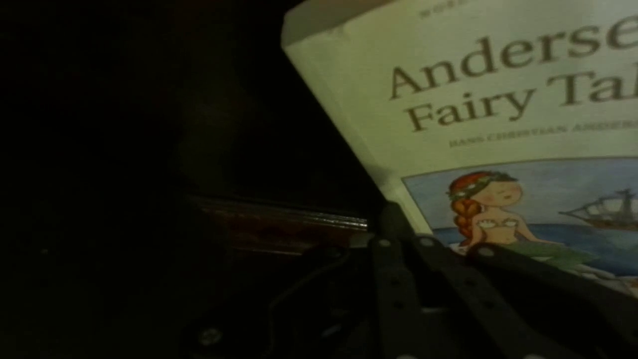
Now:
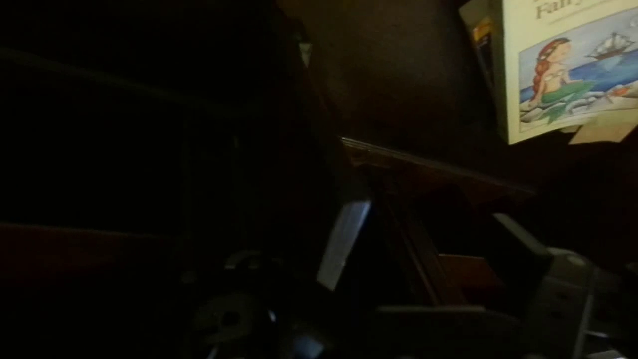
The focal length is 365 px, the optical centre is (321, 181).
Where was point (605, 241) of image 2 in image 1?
out of view
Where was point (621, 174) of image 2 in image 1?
out of view
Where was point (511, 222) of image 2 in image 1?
on the gripper
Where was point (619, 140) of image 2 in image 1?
out of view
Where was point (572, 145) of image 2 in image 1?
out of view
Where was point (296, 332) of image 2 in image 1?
on the gripper
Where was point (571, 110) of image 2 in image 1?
out of view
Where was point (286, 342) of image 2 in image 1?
on the gripper
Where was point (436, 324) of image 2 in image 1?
on the gripper
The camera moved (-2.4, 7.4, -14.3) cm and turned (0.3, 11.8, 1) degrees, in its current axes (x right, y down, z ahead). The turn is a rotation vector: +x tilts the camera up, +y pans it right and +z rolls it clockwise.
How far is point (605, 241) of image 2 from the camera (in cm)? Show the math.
Match in image 1: out of view, so can't triangulate
Depth ≈ 54.1 cm
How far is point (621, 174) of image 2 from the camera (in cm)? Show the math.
Match in image 1: out of view, so can't triangulate
Depth ≈ 53.4 cm
